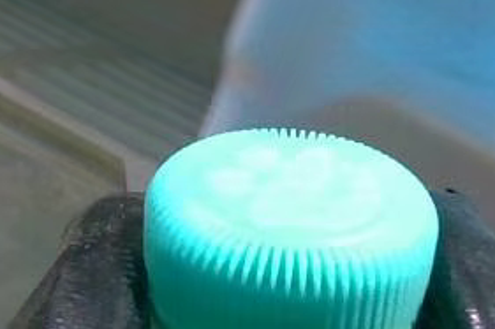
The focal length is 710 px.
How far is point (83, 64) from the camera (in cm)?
51.5
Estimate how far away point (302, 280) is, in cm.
6.4
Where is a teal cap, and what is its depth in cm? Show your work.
Pixel: (291, 241)
Opposite edges: (145, 237), (424, 293)
Span in the image = √((424 − 145)² + (293 − 237)²) = 285 px
Actual span ≈ 2.8 cm
Distance from the camera = focal length × actual span / span in the image = 710 × 2.8 / 285 = 7.0 cm
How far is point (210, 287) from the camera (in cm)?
6.7
